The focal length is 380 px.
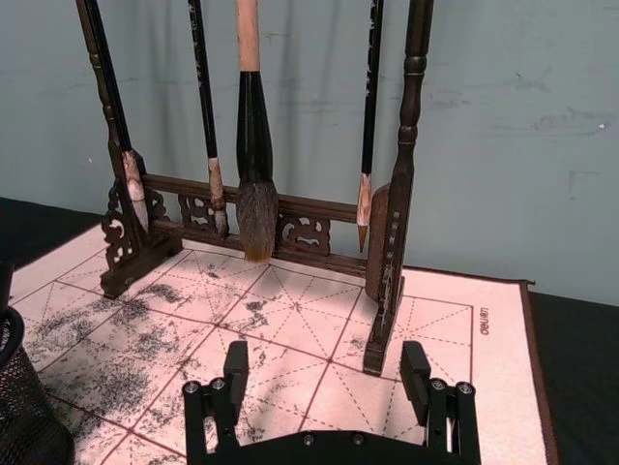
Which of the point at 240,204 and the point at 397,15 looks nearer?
the point at 240,204

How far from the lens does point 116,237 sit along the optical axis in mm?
350

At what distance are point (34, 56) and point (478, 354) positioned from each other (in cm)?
56.1

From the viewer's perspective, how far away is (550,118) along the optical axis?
11.80 inches

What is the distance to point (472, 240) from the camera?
0.36 meters

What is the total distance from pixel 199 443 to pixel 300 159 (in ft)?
0.99

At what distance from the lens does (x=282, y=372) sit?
0.902 feet

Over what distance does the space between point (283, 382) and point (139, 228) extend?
207 mm

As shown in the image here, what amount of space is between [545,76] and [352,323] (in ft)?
0.80

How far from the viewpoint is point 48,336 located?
12.31 inches

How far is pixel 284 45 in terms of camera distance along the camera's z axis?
1.121ft

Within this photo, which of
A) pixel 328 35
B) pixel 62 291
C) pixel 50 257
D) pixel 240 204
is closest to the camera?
pixel 240 204

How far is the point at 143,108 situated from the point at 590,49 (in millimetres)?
417

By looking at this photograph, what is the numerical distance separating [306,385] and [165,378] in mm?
101

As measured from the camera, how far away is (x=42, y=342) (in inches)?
12.10

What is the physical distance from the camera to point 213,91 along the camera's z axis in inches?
15.26

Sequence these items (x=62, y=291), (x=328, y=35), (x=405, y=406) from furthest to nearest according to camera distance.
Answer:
1. (x=62, y=291)
2. (x=328, y=35)
3. (x=405, y=406)

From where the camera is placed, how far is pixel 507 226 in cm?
34.6

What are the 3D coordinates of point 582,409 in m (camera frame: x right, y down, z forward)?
(0.174, 0.112, 0.239)

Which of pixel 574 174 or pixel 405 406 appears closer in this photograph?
pixel 405 406

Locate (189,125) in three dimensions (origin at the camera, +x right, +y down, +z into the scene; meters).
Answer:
(-0.129, -0.117, 0.416)

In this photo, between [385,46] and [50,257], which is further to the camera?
[50,257]

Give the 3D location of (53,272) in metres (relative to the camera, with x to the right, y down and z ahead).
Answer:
(-0.264, 0.042, 0.394)
